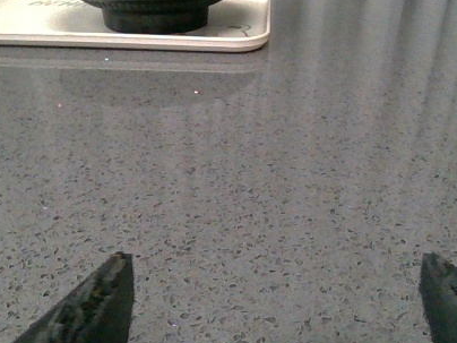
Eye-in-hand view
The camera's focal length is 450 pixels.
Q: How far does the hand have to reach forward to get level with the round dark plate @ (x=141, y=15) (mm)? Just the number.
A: 374
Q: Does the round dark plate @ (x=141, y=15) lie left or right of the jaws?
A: left
